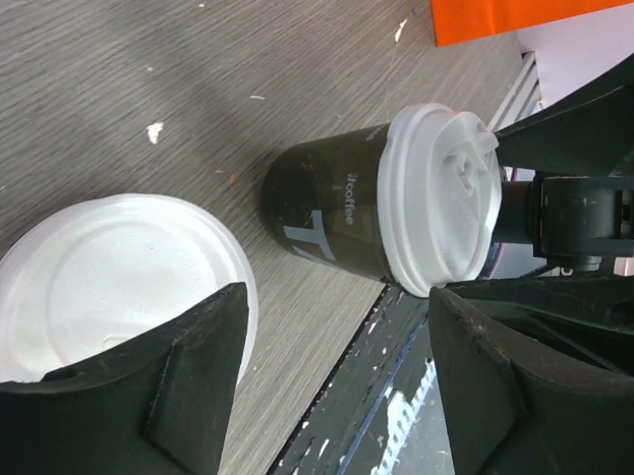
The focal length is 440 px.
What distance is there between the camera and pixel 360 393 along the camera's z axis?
328 mm

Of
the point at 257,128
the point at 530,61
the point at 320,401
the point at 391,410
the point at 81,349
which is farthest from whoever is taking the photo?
the point at 530,61

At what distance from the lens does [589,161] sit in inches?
7.95

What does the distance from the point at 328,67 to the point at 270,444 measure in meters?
0.24

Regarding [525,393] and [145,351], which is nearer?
[525,393]

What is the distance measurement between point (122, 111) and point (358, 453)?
28.0cm

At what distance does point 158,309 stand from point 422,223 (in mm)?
107

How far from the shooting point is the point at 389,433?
14.14 inches

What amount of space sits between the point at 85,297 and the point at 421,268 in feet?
0.41

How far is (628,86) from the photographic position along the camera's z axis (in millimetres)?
163

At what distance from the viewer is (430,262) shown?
17.8cm

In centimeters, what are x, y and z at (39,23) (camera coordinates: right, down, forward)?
(-10.1, -7.8, 16.6)

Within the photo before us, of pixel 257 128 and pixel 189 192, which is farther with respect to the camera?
pixel 257 128

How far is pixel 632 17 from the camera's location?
0.50 meters

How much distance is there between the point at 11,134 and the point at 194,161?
74mm

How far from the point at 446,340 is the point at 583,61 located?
2.043ft

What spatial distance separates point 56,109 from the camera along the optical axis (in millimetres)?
171

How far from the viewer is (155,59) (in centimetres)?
19.9

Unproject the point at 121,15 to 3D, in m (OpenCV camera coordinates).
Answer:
(-0.081, -0.092, 0.187)

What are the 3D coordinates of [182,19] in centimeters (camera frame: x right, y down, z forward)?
(-6.2, -10.1, 20.7)

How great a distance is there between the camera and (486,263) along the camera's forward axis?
0.50 m

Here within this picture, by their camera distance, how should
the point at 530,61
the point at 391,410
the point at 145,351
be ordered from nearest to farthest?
the point at 145,351 → the point at 391,410 → the point at 530,61

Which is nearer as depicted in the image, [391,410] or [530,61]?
[391,410]
